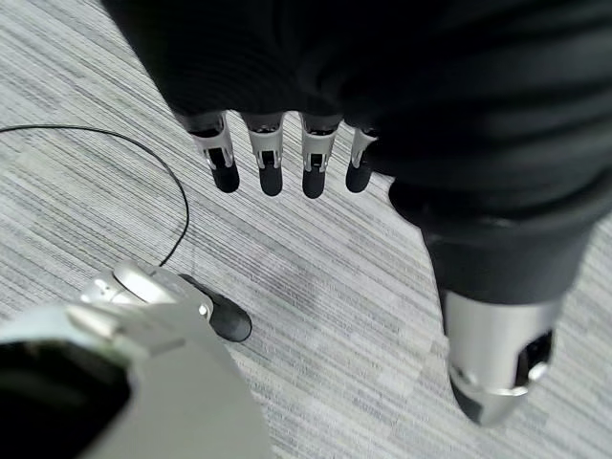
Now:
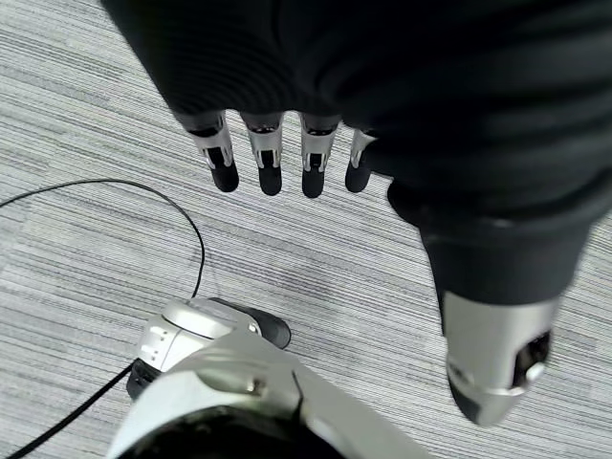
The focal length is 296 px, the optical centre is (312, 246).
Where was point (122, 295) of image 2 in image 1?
[96, 249]
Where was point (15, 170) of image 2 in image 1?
[25, 101]
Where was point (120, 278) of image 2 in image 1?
[98, 231]
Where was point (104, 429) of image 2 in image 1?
hidden
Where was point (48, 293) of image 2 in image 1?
[24, 226]
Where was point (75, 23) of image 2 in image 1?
out of view
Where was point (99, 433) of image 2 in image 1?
hidden
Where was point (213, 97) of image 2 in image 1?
on the gripper
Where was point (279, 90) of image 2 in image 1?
on the gripper
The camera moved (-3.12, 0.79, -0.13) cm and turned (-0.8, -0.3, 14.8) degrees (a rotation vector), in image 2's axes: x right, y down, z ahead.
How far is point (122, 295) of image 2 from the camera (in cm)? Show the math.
Same point in image 1: (96, 249)
Lens distortion: small
Without the rotation = (96, 249) rotated by (0.8, 0.3, -14.8) degrees = (106, 300)
Disparity in x = 106 - 122 = -16 px
Pixels from centre = 106 - 312 = -206 px
Depth = (focal length * move right - pixels from centre * move ahead) / disparity = (296 * (-3.12) - (-206) * (-0.13)) / (-16) = (-923.52 - 26.78) / (-16) = -950.3 / (-16) = 59.4 cm
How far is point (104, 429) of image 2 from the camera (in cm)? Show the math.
Same point in image 1: hidden, so can't triangulate
Estimated depth ≈ 57.1 cm
